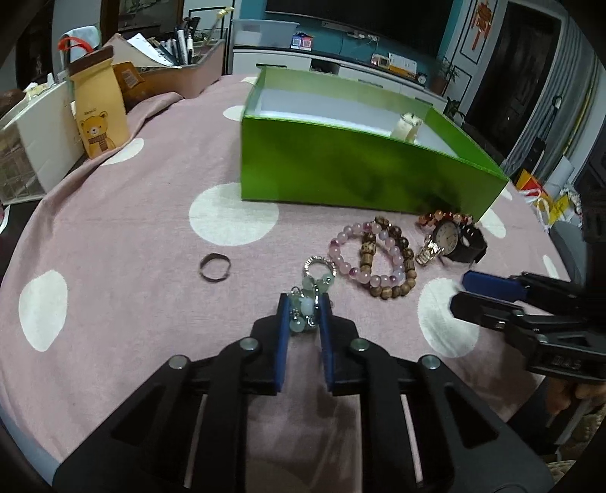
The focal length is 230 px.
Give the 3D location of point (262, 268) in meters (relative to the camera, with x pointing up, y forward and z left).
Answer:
(-0.018, 0.151, 0.027)

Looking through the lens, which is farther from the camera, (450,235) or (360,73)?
(360,73)

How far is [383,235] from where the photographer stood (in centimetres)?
17.4

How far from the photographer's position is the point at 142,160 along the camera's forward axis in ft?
0.654

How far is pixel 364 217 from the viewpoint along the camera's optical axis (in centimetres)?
19.9

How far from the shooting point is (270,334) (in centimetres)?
8.7

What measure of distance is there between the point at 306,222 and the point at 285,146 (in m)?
0.062

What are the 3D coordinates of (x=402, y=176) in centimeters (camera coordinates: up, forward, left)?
(5.3, 17.4, -8.1)

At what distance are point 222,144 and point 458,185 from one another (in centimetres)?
25.0

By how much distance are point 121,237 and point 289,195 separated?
5.57 inches

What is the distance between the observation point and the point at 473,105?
192.7 cm

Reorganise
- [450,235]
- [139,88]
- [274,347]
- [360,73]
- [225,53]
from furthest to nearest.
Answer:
1. [360,73]
2. [225,53]
3. [139,88]
4. [450,235]
5. [274,347]

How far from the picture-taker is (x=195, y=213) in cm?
16.8

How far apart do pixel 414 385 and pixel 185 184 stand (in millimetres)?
215

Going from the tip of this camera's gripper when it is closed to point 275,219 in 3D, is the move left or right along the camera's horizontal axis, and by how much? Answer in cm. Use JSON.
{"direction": "left", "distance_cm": 2.1}

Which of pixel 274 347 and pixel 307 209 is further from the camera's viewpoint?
pixel 307 209

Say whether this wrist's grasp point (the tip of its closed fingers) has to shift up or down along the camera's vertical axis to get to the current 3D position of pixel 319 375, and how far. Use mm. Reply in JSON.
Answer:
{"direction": "down", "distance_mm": 40}

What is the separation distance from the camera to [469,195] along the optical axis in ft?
0.635

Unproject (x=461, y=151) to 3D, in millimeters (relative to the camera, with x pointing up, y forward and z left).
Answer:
(123, 249, -218)

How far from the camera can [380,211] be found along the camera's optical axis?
0.207 meters

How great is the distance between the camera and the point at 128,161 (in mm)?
196

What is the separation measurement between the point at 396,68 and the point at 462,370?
2.432 metres

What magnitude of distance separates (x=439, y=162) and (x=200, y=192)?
0.204 metres

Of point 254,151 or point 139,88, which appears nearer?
point 254,151

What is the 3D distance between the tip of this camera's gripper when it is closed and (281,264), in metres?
0.034

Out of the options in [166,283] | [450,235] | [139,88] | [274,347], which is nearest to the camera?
[274,347]

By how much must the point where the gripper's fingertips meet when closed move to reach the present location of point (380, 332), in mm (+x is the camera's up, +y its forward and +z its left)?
(-24, 5, -50)
